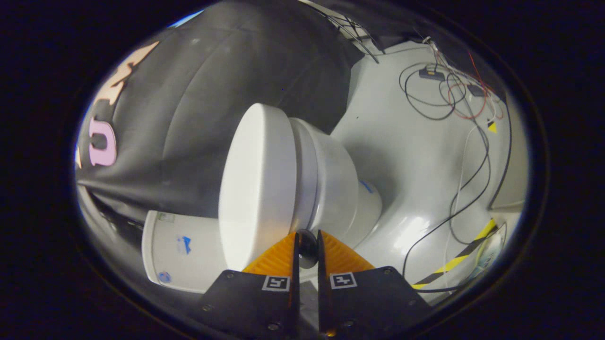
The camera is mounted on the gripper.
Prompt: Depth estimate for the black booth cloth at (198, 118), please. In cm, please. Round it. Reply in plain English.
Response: 45 centimeters.

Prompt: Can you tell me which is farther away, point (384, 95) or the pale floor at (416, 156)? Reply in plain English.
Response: It's point (384, 95).

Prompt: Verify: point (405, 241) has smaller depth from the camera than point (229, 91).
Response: yes

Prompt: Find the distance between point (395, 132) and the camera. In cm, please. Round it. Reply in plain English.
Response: 45 centimeters from the camera.

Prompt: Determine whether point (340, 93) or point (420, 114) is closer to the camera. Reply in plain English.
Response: Point (420, 114) is closer to the camera.

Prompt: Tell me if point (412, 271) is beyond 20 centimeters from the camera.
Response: yes

